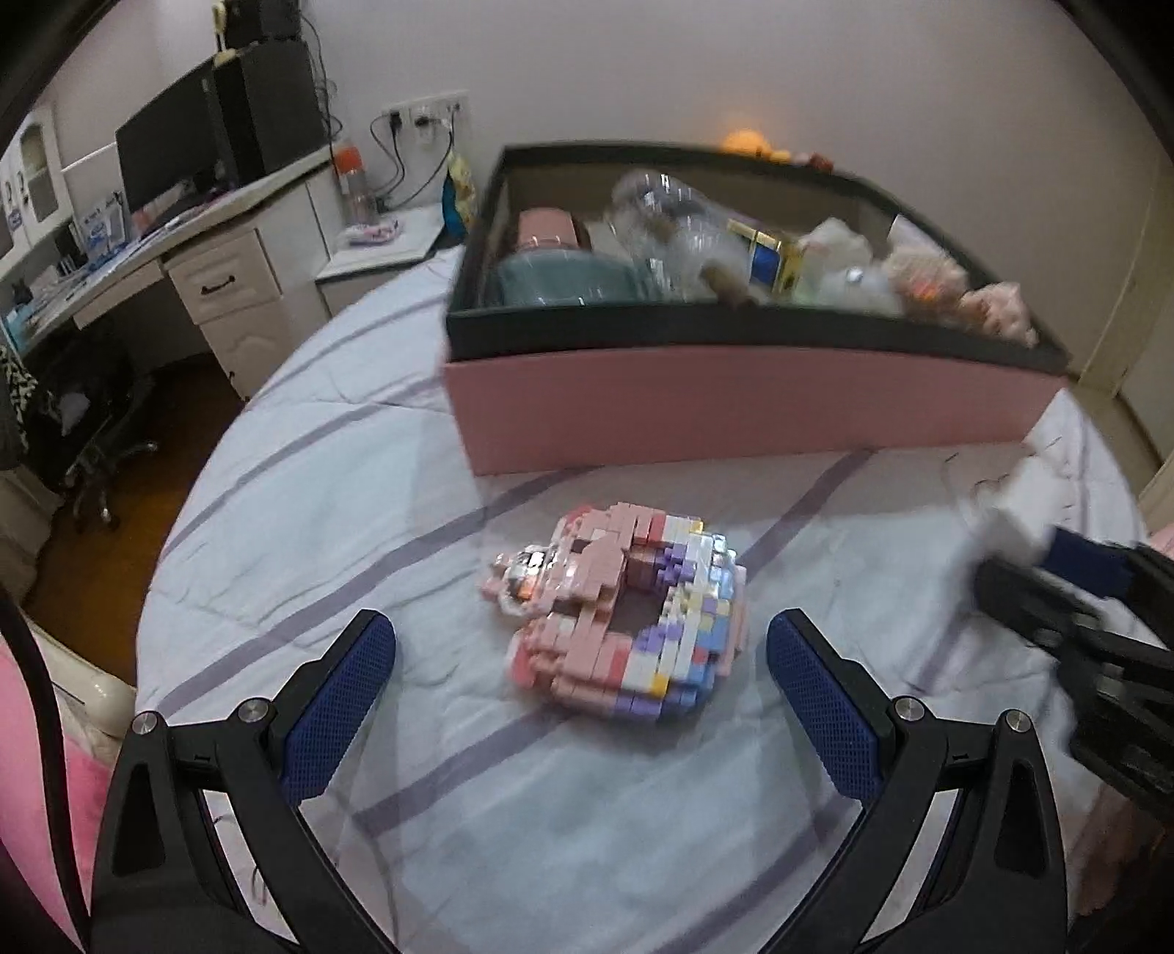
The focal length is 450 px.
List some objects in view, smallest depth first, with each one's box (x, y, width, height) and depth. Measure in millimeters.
1. pink box: [443, 346, 621, 129], 122 mm
2. white desk: [316, 203, 129, 114], 873 mm
3. clear plastic bottle: [334, 142, 44, 83], 961 mm

